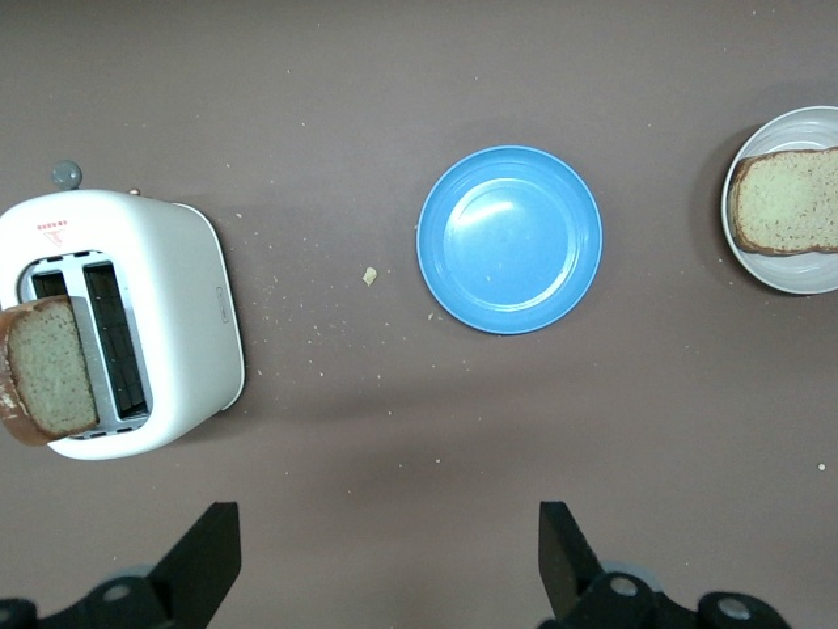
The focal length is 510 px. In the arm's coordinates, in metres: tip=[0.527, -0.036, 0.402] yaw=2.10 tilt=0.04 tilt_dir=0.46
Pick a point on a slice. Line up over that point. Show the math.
Slice: at (47, 405)
Where the gripper would land: (415, 329)
Offset right in the image ~ -0.263 m
Offset up in the image ~ -0.020 m
Image right, in the arm's axes = (cos(yaw), sin(yaw)) = (cos(2.10), sin(2.10)) = (-0.505, 0.863)
Image up, in the arm's axes = (-sin(yaw), cos(yaw)) = (-0.863, -0.505)
Move = offset right * image right + offset up * image up = -0.263 * (-0.505, 0.863) + (-0.020) * (-0.863, -0.505) = (0.150, -0.217) m
Goal = tip + move = (0.527, -0.036) + (0.150, -0.217) = (0.677, -0.253) m
Distance to move = sqrt(0.150**2 + (-0.217)**2) = 0.264 m
Already lined up (within 0.02 m)? 0.264 >= 0.02, so no
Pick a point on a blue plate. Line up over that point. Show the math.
Blue plate: at (511, 226)
Where the gripper would land: (415, 329)
Offset right in the image ~ 0.106 m
Offset up in the image ~ 0.113 m
Image right, in the arm's axes = (cos(yaw), sin(yaw)) = (cos(2.10), sin(2.10)) = (-0.505, 0.863)
Image up, in the arm's axes = (-sin(yaw), cos(yaw)) = (-0.863, -0.505)
Move = offset right * image right + offset up * image up = 0.106 * (-0.505, 0.863) + 0.113 * (-0.863, -0.505) = (-0.151, 0.034) m
Goal = tip + move = (0.527, -0.036) + (-0.151, 0.034) = (0.376, -0.002) m
Distance to move = sqrt((-0.151)**2 + 0.034**2) = 0.155 m
Already lined up (within 0.02 m)? 0.155 >= 0.02, so no
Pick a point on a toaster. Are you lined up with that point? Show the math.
Toaster: at (138, 261)
Where the gripper would land: (415, 329)
Offset right in the image ~ -0.217 m
Offset up in the image ~ 0.082 m
Image right, in the arm's axes = (cos(yaw), sin(yaw)) = (cos(2.10), sin(2.10)) = (-0.505, 0.863)
Image up, in the arm's axes = (-sin(yaw), cos(yaw)) = (-0.863, -0.505)
Move = offset right * image right + offset up * image up = -0.217 * (-0.505, 0.863) + 0.082 * (-0.863, -0.505) = (0.039, -0.229) m
Goal = tip + move = (0.527, -0.036) + (0.039, -0.229) = (0.566, -0.265) m
Distance to move = sqrt(0.039**2 + (-0.229)**2) = 0.232 m
Lined up (within 0.02 m)? 0.232 >= 0.02, so no
